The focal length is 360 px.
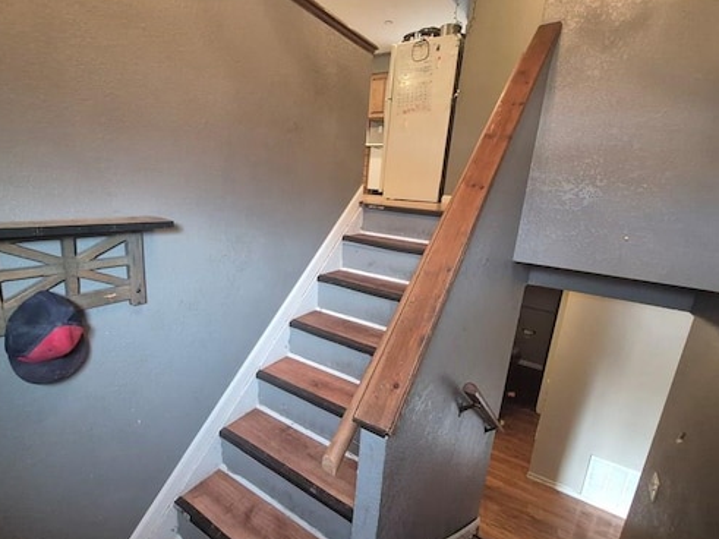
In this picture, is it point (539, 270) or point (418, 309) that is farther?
point (539, 270)

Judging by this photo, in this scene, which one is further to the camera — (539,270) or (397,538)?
(539,270)

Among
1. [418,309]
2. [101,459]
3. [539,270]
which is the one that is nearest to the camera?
[418,309]

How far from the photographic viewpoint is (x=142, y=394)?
128 cm

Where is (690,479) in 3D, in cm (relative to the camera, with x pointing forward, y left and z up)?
(172, -150, -96)

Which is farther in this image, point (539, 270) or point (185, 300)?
point (539, 270)

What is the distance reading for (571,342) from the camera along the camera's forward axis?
12.8ft

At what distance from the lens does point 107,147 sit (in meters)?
1.07

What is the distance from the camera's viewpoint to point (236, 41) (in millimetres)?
1409

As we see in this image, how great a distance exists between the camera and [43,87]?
36.3 inches

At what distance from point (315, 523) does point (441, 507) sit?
1.71 feet

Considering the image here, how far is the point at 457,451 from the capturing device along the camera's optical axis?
1.50 meters

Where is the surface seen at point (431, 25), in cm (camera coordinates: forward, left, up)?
(488, -91, 316)

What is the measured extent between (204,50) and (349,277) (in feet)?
3.99

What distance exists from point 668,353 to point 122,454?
429 cm

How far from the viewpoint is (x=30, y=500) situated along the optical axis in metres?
1.03

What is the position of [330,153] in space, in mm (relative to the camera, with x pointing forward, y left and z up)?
(2002, 170, 634)

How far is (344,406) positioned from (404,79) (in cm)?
283

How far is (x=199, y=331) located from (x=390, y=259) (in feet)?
3.45

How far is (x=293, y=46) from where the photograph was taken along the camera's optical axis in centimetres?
167

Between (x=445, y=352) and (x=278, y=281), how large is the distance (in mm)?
980

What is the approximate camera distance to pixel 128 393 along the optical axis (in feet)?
4.06

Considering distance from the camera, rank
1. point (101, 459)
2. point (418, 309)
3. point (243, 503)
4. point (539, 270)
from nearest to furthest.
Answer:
1. point (418, 309)
2. point (101, 459)
3. point (243, 503)
4. point (539, 270)
